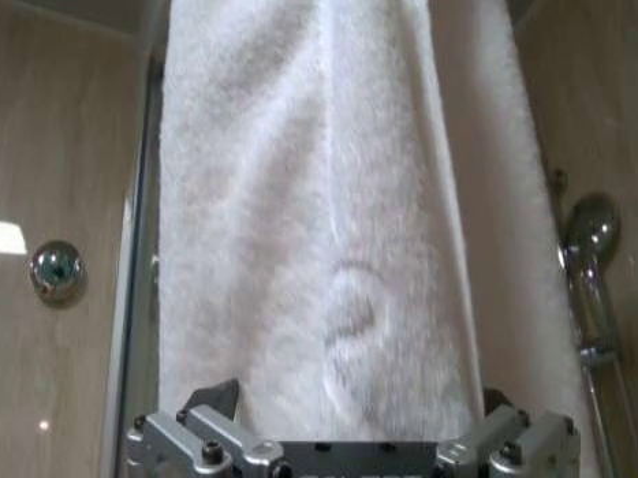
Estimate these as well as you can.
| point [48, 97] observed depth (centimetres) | 88.2 |
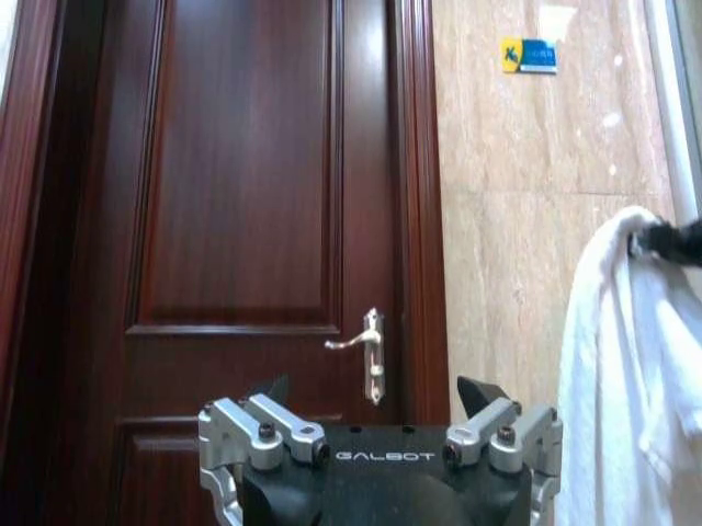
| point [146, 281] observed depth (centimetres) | 75.0 |
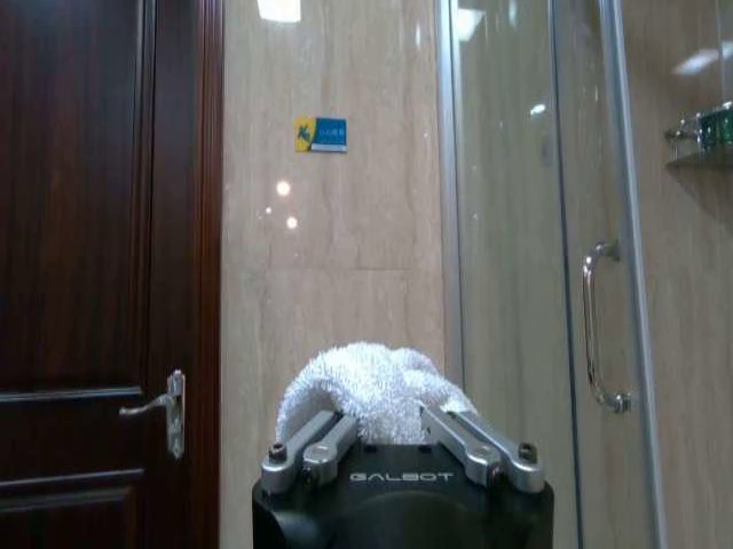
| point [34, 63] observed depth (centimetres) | 87.5 |
